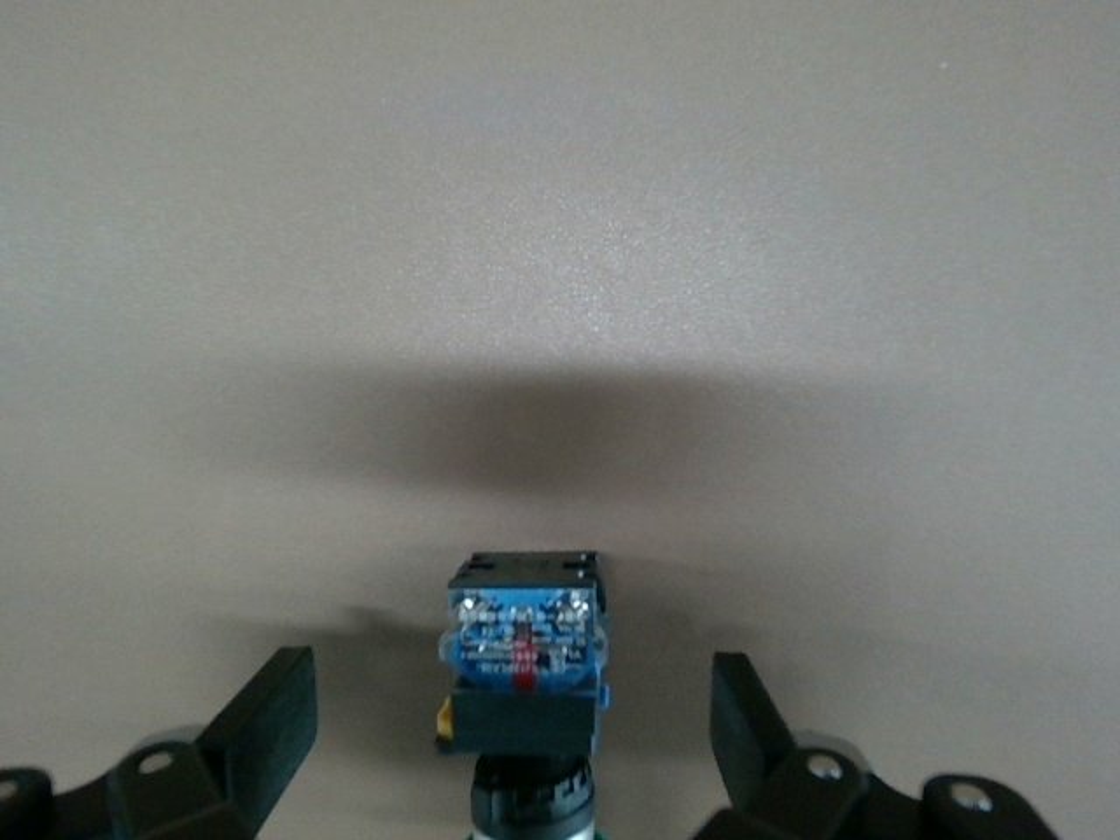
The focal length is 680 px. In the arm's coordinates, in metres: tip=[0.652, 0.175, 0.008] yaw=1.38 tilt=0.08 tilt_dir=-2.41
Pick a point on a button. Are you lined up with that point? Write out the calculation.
Button: at (522, 657)
Spot straight below the gripper: (519, 669)
Error right in the image ≈ 0.003 m
Error up in the image ≈ 0.010 m
Image right, in the arm's axes = (cos(yaw), sin(yaw)) = (cos(1.38), sin(1.38)) = (0.190, 0.982)
Image up, in the arm's axes = (-sin(yaw), cos(yaw)) = (-0.982, 0.190)
Move = error right · image right + error up · image up = 0.003 · (0.190, 0.982) + 0.010 · (-0.982, 0.190) = (-0.009, 0.005) m
Goal = tip + move = (0.652, 0.175) + (-0.009, 0.005) = (0.643, 0.180) m
Length of the move = √((-0.009)² + 0.005²) = 0.010 m
Lined up (within 0.02 m)? 0.010 < 0.02, so yes
